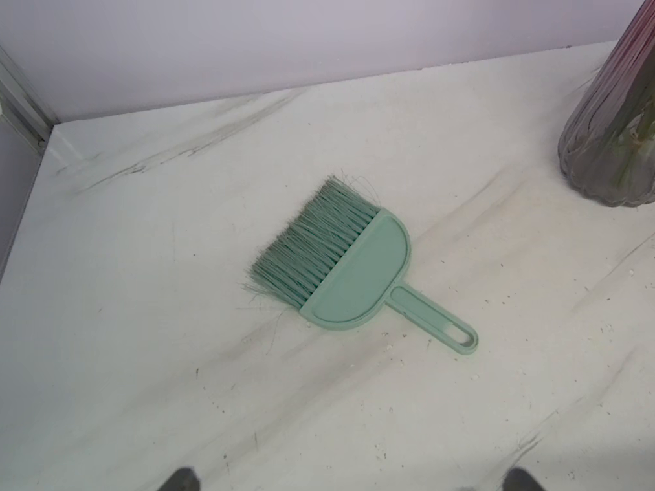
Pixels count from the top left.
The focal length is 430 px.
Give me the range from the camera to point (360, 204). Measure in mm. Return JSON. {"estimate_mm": 411}
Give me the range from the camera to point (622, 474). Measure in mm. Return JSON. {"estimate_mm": 280}
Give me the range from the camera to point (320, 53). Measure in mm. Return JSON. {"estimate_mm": 511}
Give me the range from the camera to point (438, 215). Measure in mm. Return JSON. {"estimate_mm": 404}
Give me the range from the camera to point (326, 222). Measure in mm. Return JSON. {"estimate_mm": 405}
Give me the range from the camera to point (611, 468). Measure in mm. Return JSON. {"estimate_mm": 283}
